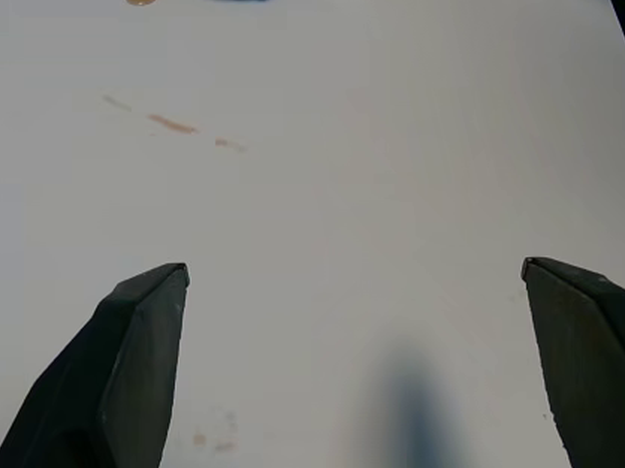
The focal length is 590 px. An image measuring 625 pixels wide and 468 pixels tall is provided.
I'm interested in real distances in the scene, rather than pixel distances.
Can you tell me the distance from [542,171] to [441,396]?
0.123m

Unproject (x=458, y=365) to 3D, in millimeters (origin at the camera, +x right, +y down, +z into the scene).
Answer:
(43, 38, 171)

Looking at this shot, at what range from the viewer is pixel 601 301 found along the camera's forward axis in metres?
0.092

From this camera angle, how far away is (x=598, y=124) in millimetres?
276

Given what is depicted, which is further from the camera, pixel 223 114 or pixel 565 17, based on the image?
pixel 565 17

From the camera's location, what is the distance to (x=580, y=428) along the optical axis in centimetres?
9.4

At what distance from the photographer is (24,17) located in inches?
9.92

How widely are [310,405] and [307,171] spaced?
94 millimetres

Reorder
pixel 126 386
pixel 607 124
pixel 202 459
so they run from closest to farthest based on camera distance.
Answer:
pixel 126 386
pixel 202 459
pixel 607 124

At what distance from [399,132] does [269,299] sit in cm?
10.5

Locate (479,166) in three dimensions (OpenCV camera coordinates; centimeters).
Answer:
(6.7, -2.7, 23.9)

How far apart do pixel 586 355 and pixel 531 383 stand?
0.276 ft

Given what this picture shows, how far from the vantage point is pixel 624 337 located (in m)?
0.085

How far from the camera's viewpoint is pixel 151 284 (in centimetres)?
10.6

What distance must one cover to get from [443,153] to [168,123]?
0.108 metres

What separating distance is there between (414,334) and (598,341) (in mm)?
89

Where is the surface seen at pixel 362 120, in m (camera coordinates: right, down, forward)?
(0.021, -0.046, 0.245)

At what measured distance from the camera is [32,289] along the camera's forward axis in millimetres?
163

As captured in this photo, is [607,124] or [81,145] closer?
[81,145]

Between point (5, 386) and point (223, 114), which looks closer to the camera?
point (5, 386)

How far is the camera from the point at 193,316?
0.548 feet

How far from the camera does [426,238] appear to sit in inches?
8.09

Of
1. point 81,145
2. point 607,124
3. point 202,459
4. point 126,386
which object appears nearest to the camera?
point 126,386
